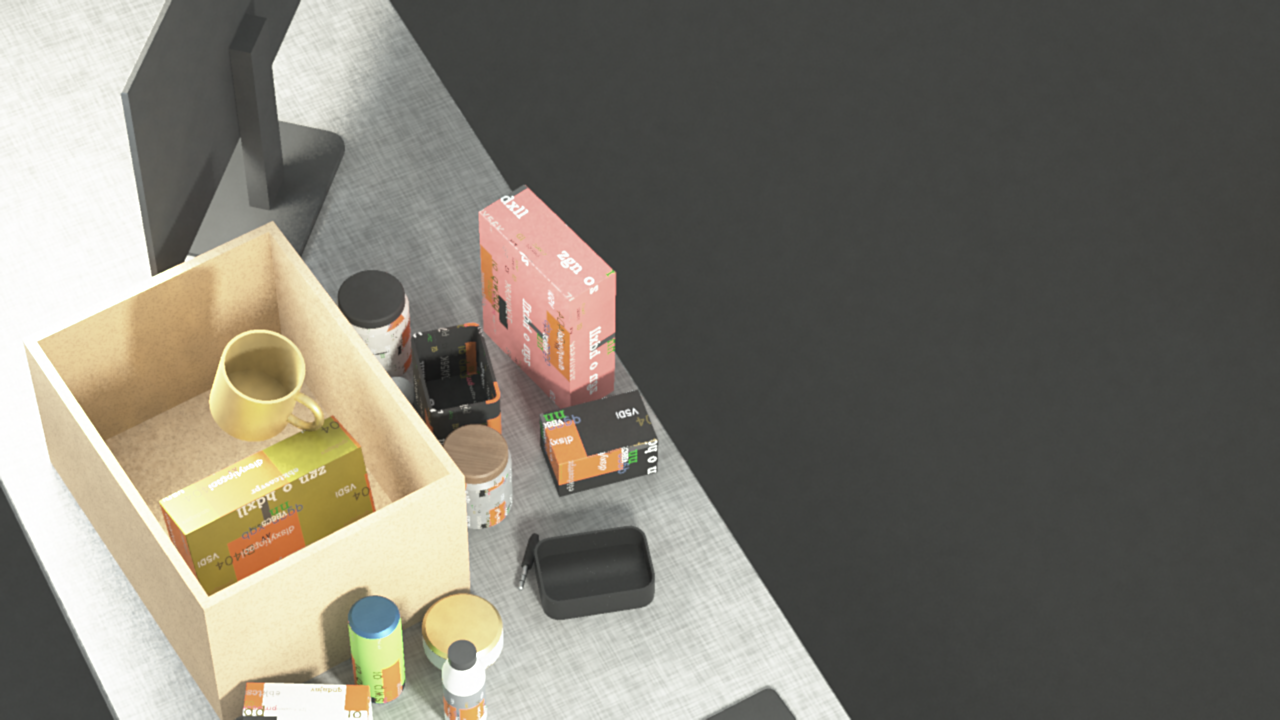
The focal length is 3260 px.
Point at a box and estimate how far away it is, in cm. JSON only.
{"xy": [598, 443], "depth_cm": 354.6}
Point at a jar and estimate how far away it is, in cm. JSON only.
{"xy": [482, 473], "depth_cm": 347.5}
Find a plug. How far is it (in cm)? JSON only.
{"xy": [528, 559], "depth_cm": 351.4}
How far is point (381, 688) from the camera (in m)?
3.388
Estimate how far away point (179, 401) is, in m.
3.640
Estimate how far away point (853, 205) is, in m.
5.028
